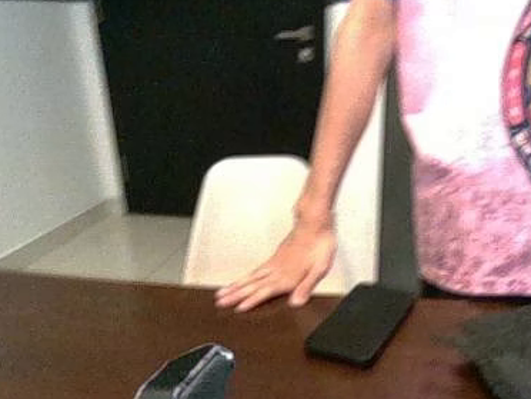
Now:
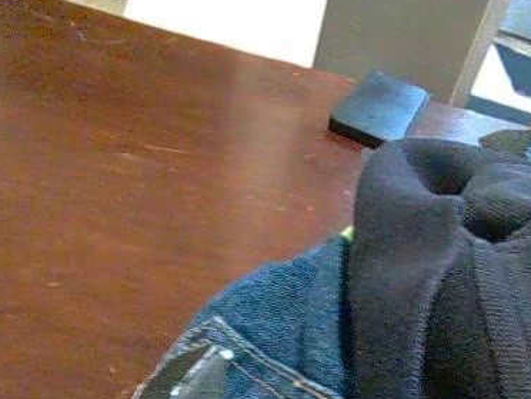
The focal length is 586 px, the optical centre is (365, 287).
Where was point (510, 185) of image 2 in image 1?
out of view
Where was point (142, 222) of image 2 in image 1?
out of view
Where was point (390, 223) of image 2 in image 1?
out of view
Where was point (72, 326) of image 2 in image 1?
out of view
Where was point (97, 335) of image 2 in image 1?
out of view
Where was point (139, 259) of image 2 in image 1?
out of view
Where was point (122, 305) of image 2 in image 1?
out of view
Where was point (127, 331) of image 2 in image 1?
out of view
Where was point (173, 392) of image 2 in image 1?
on the gripper
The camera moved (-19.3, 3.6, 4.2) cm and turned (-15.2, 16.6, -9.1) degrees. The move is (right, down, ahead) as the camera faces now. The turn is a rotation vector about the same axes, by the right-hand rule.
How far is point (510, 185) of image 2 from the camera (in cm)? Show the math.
Same point in image 1: out of view, so can't triangulate
Estimated depth ≈ 18.5 cm
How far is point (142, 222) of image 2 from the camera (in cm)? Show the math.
Same point in image 1: out of view, so can't triangulate
Estimated depth ≈ 37.4 cm
